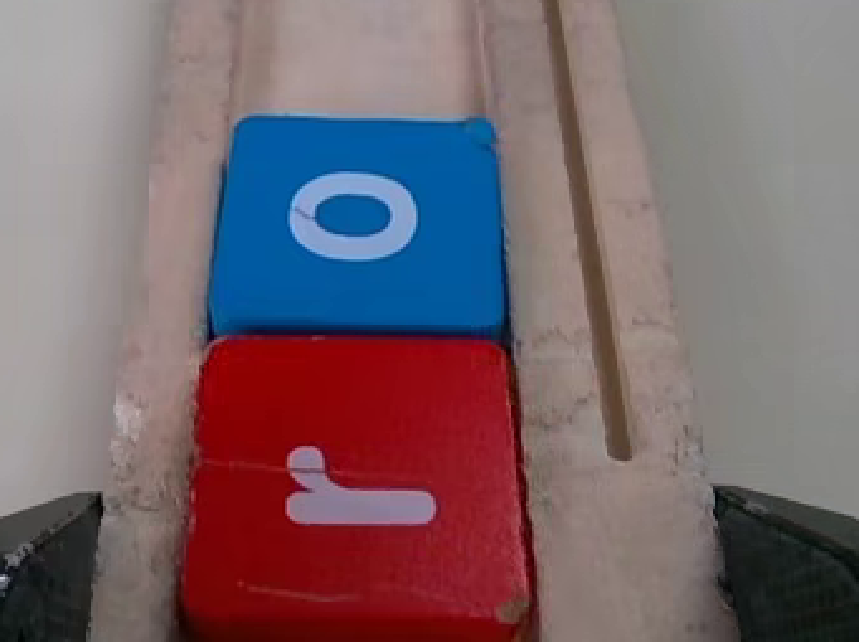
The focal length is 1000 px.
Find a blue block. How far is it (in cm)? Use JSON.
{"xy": [356, 220], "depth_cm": 11.4}
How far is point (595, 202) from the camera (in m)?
0.121
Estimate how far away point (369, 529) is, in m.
0.095
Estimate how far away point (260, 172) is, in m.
0.118
